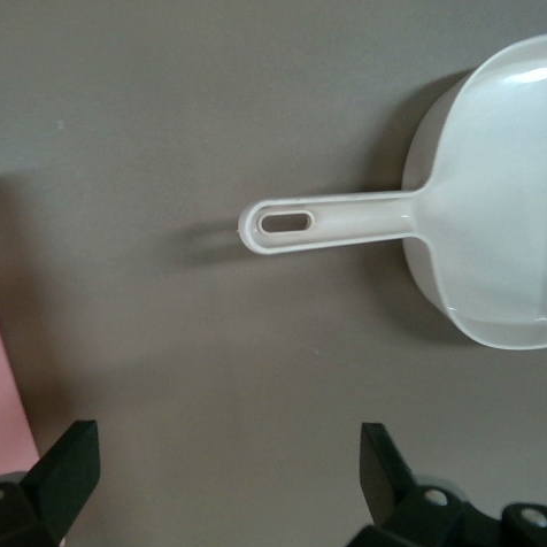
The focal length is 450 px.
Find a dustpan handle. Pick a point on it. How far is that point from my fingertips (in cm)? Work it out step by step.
Where the fingertips would meet: pixel (229, 449), depth ≈ 16.4 cm
Dustpan handle: pixel (326, 221), depth ≈ 26.5 cm
Ahead = object depth - fingertip depth = 26.5 - 16.4 = 10.1 cm
Right of the fingertips ≈ 5.2 cm
Down from the fingertips ≈ -9.8 cm
Distance = sqrt(ahead^2 + right^2 + down^2) = sqrt(10.1^2 + 5.2^2 + (-9.8)^2) = 15.0 cm
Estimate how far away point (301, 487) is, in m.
0.389
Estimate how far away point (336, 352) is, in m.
0.368
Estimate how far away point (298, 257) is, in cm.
35.0
